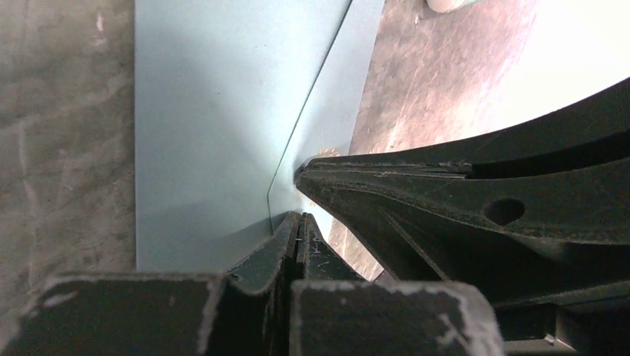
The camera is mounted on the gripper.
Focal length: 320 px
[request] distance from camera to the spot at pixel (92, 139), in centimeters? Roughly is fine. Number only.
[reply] 7
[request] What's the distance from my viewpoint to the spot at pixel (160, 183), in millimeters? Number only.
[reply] 92
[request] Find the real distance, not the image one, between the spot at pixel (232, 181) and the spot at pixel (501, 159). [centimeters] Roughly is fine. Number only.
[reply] 9
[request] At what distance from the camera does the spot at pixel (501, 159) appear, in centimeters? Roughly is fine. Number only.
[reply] 9
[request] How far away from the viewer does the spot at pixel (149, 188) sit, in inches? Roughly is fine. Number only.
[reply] 4
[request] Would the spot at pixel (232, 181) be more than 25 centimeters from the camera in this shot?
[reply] no
